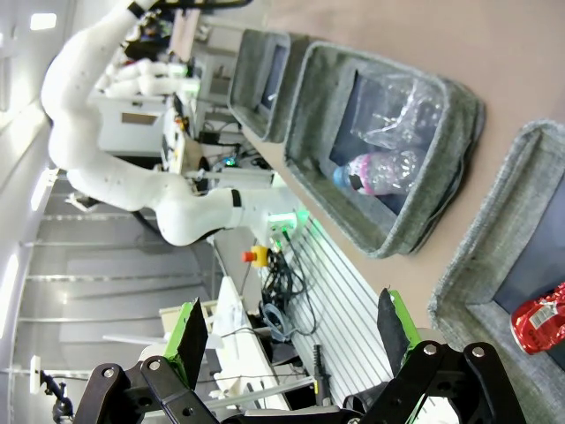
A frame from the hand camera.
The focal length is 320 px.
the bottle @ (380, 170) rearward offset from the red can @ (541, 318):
0.183 metres
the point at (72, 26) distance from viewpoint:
3.774 metres
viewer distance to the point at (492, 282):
0.291 metres
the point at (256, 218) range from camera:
0.907 metres
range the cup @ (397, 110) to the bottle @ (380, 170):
0.087 metres
